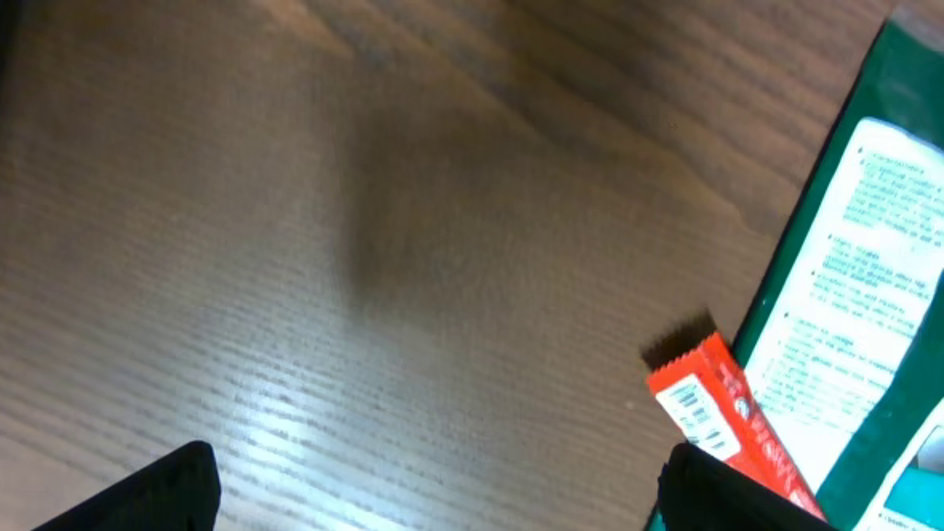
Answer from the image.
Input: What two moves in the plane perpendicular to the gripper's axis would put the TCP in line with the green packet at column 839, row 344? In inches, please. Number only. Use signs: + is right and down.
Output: [+6.0, +1.3]
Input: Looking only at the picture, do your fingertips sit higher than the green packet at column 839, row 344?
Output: no
